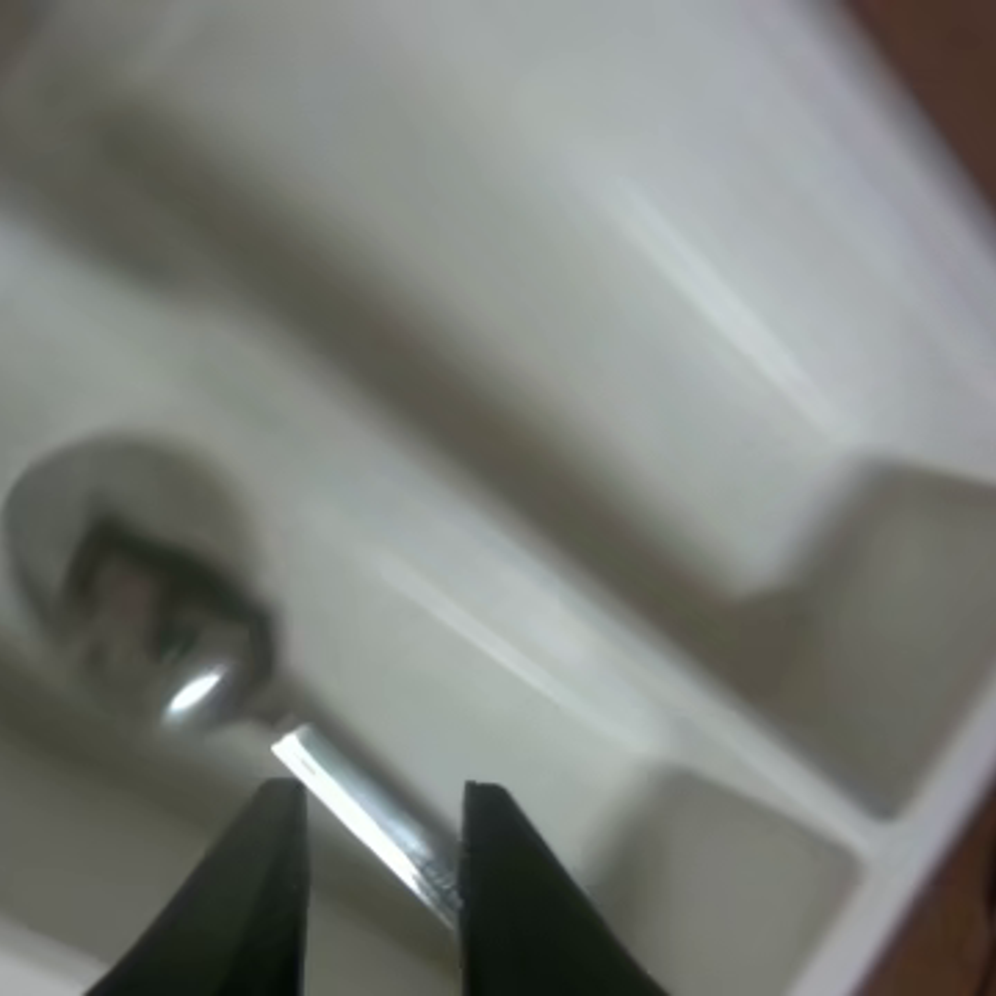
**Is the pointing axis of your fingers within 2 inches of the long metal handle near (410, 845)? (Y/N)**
N.

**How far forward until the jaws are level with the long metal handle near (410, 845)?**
4 inches.

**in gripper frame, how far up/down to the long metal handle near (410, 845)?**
Down 4 inches.

